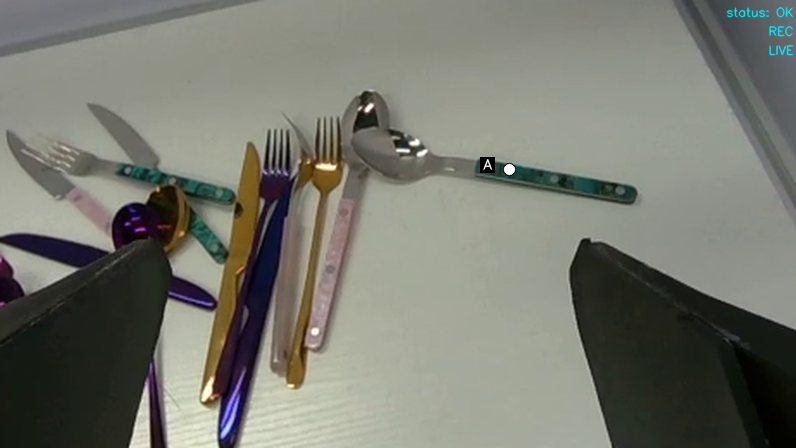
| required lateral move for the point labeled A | right |
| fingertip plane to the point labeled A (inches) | 10 |
